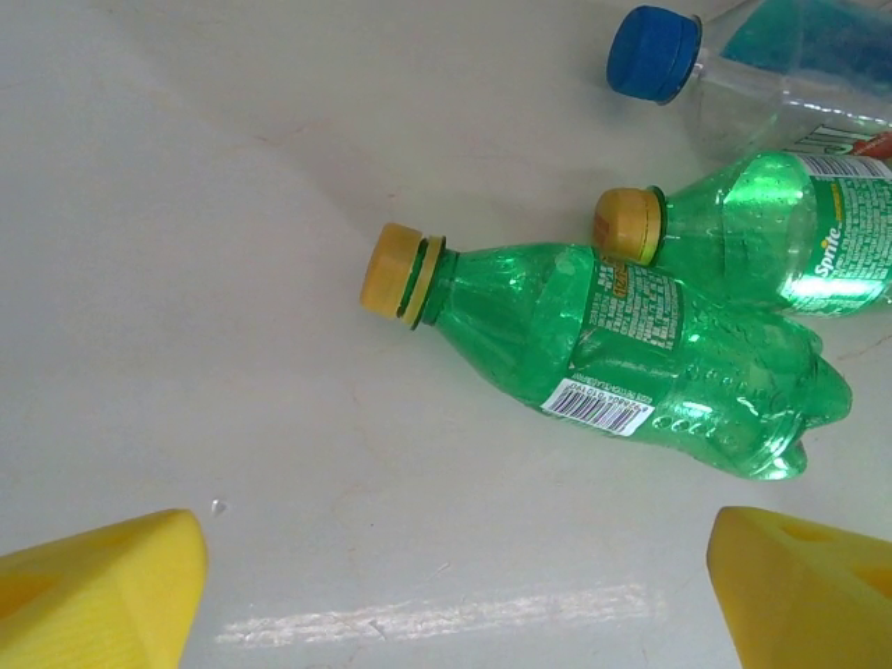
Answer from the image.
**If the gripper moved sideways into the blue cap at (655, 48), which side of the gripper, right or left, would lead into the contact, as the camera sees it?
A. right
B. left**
A

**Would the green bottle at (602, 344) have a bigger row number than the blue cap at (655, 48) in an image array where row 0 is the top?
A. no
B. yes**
B

